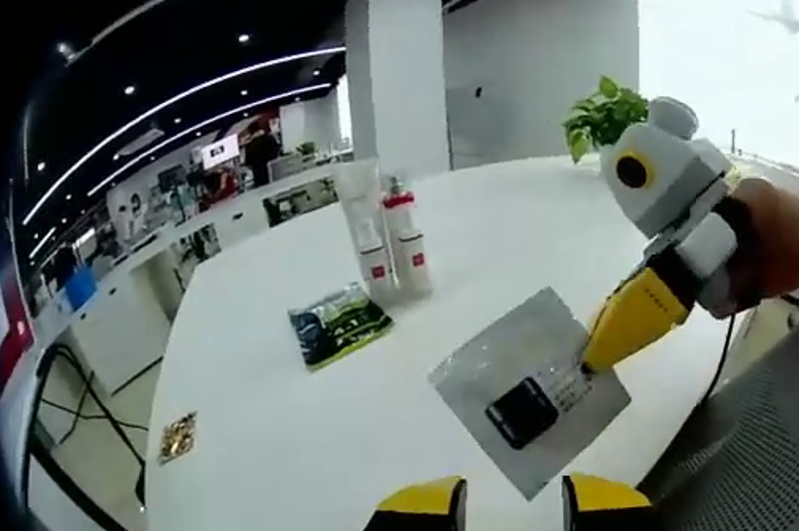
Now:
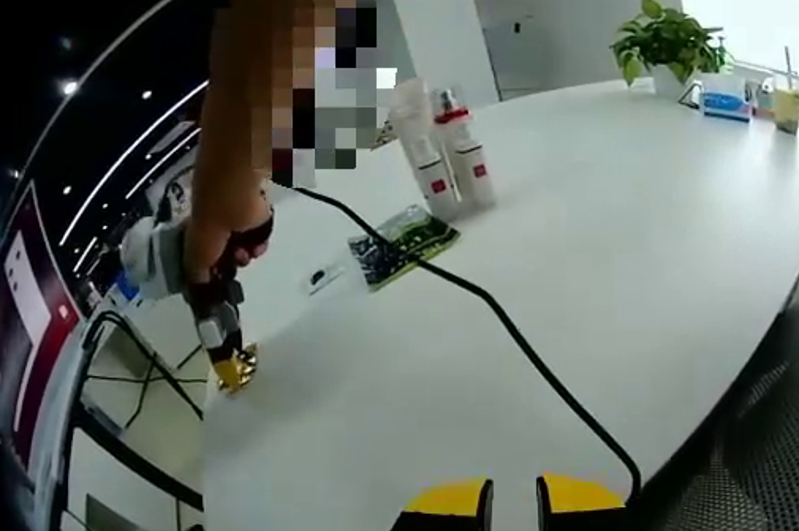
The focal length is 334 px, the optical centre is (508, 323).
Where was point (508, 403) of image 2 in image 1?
hidden
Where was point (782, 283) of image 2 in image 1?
[706, 369]
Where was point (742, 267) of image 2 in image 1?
[663, 361]
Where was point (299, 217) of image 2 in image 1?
[245, 267]
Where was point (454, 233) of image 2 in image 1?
[389, 320]
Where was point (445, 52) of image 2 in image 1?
[405, 113]
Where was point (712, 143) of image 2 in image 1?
hidden
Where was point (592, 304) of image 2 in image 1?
hidden
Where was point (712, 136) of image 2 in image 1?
hidden
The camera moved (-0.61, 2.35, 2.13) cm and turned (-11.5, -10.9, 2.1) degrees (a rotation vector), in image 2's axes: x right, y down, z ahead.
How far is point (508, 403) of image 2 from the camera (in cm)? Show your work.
Match in image 1: hidden, so can't triangulate
Depth by eye ~ 20.1 cm
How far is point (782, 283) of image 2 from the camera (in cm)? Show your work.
Match in image 1: (706, 369)
Lens distortion: too large to triangulate
Depth by eye ~ 21.7 cm
